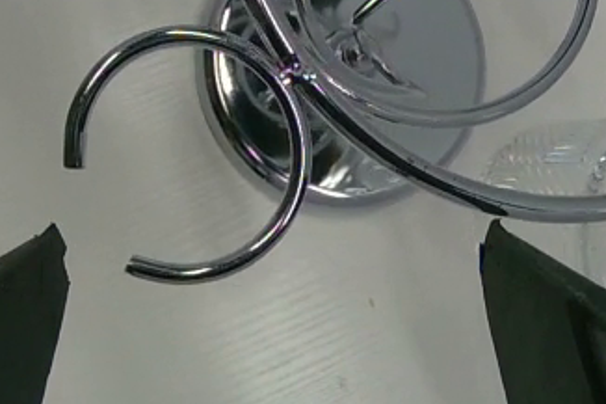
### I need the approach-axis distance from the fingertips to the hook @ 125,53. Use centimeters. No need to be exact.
18

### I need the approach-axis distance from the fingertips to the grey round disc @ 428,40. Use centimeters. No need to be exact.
20

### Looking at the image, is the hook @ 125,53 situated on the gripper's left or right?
left

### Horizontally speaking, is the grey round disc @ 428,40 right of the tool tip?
yes

